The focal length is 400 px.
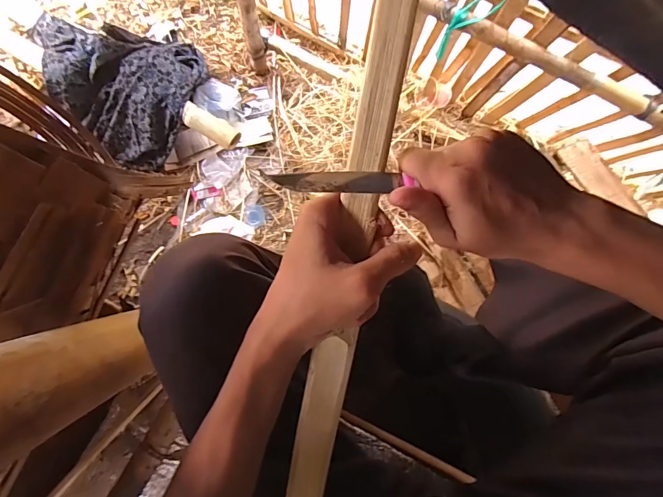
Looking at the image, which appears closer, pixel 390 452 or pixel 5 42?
pixel 390 452

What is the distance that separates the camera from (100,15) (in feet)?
3.900

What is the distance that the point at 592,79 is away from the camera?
0.792m

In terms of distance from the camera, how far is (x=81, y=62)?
94.0 centimetres

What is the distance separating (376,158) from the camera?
0.261 meters

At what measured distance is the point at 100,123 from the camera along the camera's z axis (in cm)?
104.5

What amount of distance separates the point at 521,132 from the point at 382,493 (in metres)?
1.111

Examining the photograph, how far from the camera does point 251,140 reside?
1189 mm

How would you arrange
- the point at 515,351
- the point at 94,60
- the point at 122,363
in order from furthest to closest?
the point at 94,60 → the point at 515,351 → the point at 122,363

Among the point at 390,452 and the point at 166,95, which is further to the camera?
the point at 166,95

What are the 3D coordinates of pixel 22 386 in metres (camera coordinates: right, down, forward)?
(-0.213, 0.094, 0.258)

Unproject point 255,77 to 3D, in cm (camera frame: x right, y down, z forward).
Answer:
(-25.3, -56.0, 123.6)

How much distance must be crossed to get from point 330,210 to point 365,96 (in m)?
0.077

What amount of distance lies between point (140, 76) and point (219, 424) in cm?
100.9

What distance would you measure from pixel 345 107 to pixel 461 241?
0.964m

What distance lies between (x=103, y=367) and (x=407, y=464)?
1.349 ft

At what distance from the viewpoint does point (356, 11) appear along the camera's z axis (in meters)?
1.185

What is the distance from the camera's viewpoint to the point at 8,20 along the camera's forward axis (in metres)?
1.124

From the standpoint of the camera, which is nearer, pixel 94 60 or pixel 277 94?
pixel 94 60

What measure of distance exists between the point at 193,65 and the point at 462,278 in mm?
969

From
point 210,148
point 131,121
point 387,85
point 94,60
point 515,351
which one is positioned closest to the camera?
point 387,85

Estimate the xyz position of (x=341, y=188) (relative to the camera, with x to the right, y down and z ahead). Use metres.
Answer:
(0.004, -0.037, 0.241)

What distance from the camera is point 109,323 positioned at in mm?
399
